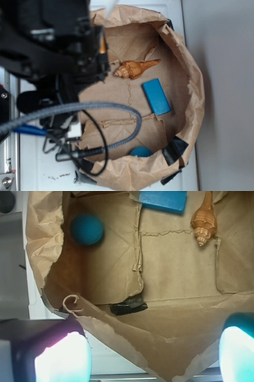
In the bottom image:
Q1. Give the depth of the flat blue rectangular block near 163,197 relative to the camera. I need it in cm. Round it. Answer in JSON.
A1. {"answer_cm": 24}

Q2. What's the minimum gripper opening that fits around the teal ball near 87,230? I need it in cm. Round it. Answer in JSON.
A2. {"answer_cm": 4}

